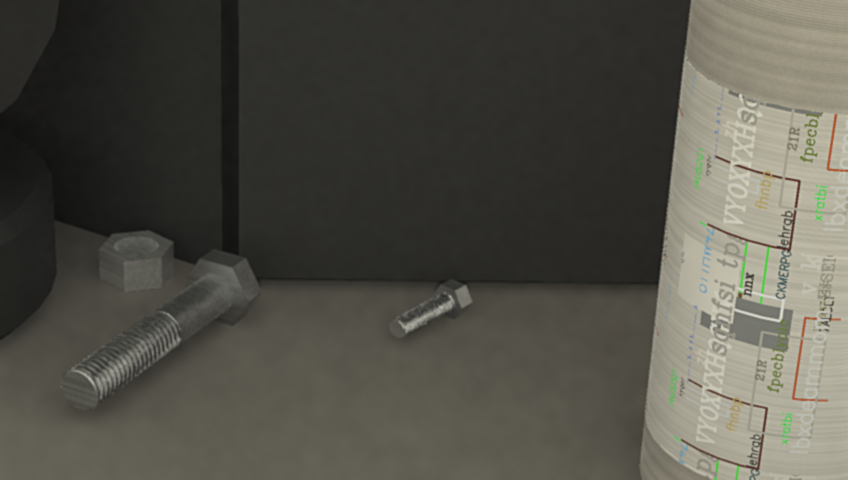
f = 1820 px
Taking depth into account, the bolt seen at (439, 306) and the nut seen at (136, 261) are 9.0 cm apart.
From the camera's viewpoint, the farther of the bolt seen at (439, 306) and point (670, 434) is the bolt seen at (439, 306).
The real-world distance between point (702, 79) and point (20, 106) is approximately 24.9 cm.
Of the nut seen at (136, 261) and point (702, 79), the one farther from the camera is the nut seen at (136, 261).
Comparing point (278, 210) and point (827, 95), the more distant object is point (278, 210).
Looking through the camera, point (20, 106) is about 56.5 cm away.
Relative to the camera, point (146, 218) sits at a depth of 55.5 cm.
The camera sees point (700, 89) at a depth of 40.2 cm.
